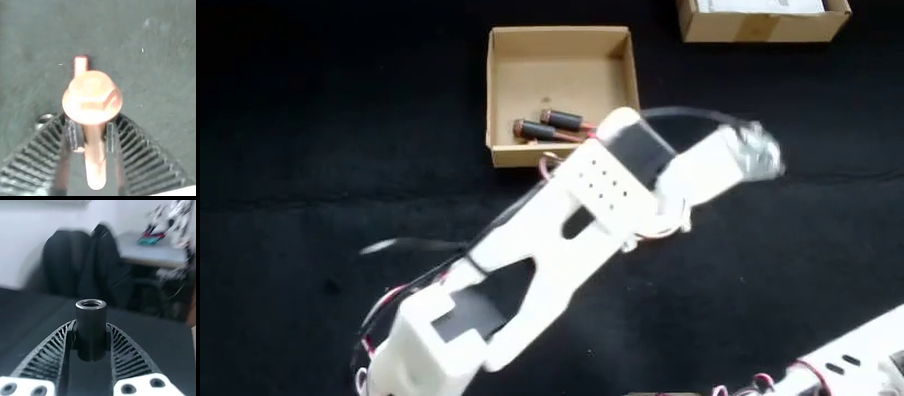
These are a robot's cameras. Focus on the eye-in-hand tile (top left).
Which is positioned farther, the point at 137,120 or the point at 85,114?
the point at 137,120

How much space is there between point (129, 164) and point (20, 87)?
148 millimetres

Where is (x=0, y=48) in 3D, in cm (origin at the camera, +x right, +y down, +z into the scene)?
(-7.1, -3.7, 21.2)

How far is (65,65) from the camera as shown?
0.213 meters

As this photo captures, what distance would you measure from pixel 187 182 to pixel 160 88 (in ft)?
0.432

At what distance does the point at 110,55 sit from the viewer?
20.6 centimetres

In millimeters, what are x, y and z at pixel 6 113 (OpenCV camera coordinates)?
(-73, 12, 233)

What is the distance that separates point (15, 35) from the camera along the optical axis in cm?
20.7

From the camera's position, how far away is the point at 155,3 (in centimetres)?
18.8

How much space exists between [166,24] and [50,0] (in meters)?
0.083

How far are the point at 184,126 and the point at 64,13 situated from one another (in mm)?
126

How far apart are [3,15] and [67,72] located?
6.1 cm

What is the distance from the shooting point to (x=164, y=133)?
22.6cm

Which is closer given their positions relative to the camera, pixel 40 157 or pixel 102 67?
pixel 40 157

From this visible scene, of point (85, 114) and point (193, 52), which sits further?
point (193, 52)

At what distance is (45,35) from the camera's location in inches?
8.06

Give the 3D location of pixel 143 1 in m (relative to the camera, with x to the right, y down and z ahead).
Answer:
(0.031, -0.066, 0.188)

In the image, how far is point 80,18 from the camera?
0.647ft

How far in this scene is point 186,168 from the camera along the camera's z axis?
0.776 ft

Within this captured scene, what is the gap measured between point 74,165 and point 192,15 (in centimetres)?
15.3

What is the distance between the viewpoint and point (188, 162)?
234 mm
